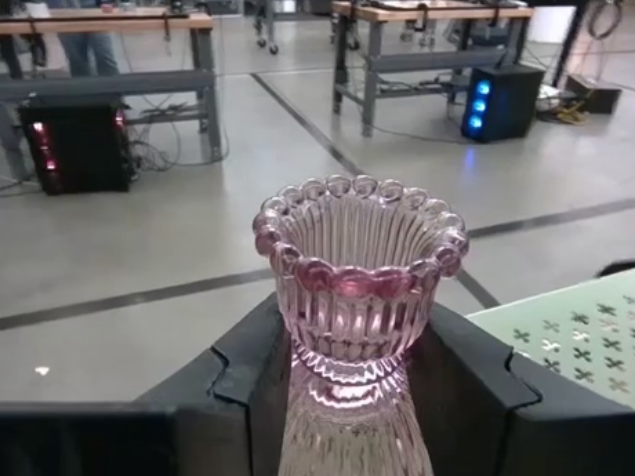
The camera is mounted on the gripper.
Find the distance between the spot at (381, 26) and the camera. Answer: 2.96 m
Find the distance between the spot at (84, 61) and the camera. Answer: 2.74 m
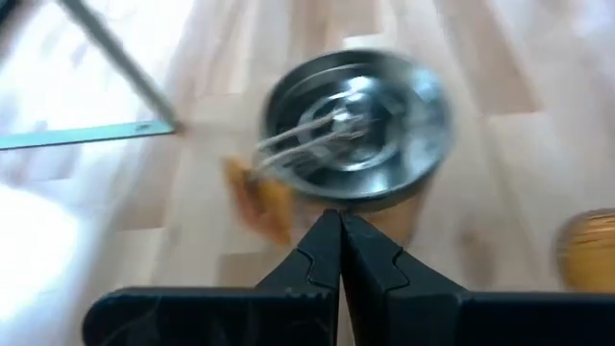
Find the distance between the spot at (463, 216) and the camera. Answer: 0.19 m
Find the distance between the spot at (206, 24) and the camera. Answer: 0.35 m
